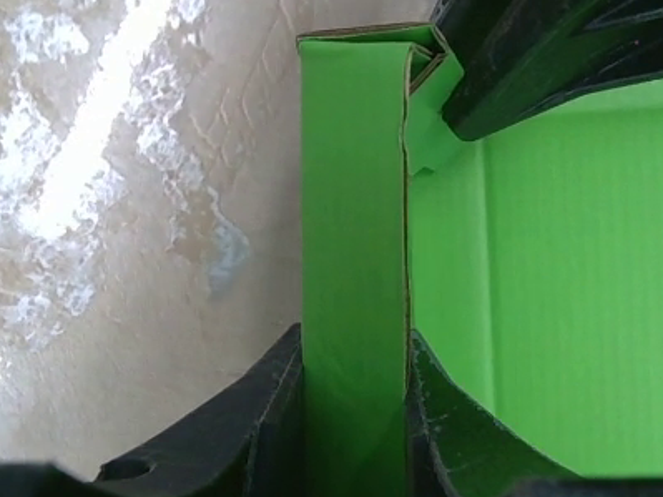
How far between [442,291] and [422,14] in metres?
0.107

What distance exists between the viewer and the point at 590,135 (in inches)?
6.35

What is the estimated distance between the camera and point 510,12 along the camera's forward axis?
0.114 m

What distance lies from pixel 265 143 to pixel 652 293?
124 millimetres

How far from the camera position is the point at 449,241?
172mm

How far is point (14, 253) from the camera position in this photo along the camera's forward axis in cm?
19.3

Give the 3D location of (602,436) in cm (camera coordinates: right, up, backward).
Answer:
(7.2, -5.0, -16.6)

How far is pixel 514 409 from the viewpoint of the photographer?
0.175 metres

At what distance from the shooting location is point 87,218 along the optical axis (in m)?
0.197

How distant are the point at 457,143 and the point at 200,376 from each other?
0.108m

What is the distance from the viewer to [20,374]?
7.63 inches

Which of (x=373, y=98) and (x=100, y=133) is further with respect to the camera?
(x=100, y=133)

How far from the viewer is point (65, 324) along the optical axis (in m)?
0.196

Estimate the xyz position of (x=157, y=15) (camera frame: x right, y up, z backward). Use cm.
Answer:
(-5.3, 7.1, -20.1)

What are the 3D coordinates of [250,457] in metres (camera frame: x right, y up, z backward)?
(-0.010, -0.025, -0.079)

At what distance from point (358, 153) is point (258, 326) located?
0.113 meters

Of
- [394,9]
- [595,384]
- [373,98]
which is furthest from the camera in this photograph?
[394,9]

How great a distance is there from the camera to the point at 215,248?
20.7cm

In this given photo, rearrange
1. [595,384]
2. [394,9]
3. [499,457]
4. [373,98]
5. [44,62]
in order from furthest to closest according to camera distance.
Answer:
[394,9], [44,62], [595,384], [373,98], [499,457]

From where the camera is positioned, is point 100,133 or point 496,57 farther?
point 100,133

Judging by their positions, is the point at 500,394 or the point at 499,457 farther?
the point at 500,394

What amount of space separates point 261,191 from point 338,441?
11.1 centimetres

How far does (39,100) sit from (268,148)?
0.220 ft
